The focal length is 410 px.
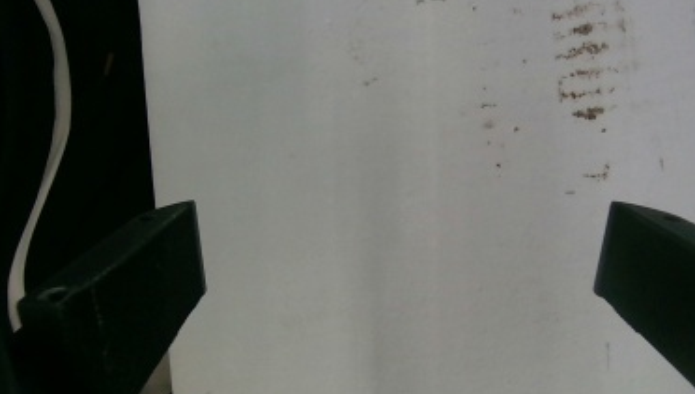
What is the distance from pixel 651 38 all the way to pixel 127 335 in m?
0.266

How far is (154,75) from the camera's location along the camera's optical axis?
224 millimetres

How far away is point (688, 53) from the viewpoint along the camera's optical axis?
208 mm

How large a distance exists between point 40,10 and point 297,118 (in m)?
0.255

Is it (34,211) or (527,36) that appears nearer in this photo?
(527,36)

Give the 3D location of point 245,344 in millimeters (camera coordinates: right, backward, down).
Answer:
(-55, -224, 80)

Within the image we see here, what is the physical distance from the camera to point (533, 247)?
0.215m

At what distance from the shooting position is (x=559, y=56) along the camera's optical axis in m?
0.212

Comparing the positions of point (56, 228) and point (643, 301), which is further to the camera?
point (56, 228)

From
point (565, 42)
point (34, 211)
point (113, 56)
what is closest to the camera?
point (565, 42)

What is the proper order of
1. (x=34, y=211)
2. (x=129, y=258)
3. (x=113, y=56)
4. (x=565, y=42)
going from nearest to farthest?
(x=129, y=258), (x=565, y=42), (x=34, y=211), (x=113, y=56)

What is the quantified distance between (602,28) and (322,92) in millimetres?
154

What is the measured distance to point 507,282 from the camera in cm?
21.6

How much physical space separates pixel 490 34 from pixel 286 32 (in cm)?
11.0

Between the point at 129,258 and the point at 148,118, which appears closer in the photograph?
the point at 129,258

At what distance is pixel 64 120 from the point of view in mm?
322

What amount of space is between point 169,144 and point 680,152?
27.6 cm

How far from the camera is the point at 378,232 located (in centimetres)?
21.9

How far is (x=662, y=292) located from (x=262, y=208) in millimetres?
181

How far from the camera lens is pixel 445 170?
0.710ft

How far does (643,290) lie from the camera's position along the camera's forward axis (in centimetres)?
8.1

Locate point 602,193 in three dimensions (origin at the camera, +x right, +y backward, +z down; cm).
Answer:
(13.7, -21.2, -0.2)

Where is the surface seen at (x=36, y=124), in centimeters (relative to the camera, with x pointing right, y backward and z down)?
(-23.0, -30.5, -5.4)
